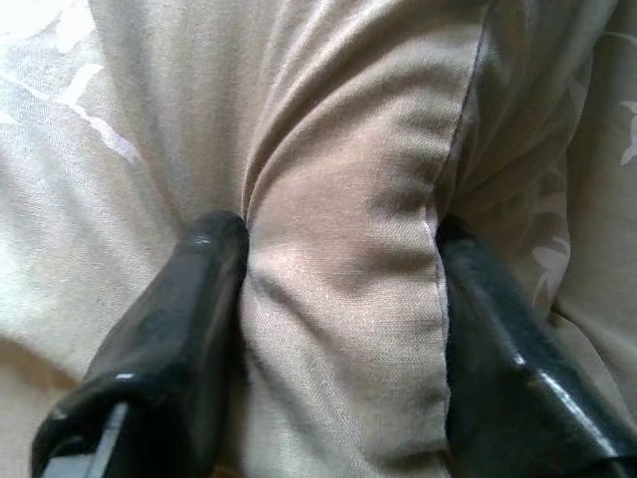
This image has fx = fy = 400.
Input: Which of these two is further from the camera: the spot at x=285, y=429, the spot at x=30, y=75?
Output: The spot at x=30, y=75
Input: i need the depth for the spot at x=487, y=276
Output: 2.6 in
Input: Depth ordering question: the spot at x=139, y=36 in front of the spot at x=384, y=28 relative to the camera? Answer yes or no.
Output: No
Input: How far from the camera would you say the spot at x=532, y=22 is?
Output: 2.8 in
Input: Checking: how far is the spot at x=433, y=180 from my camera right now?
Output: 2.7 in
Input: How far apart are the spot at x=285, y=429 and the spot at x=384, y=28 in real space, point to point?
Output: 2.8 in
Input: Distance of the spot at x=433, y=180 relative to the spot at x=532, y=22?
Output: 1.4 in
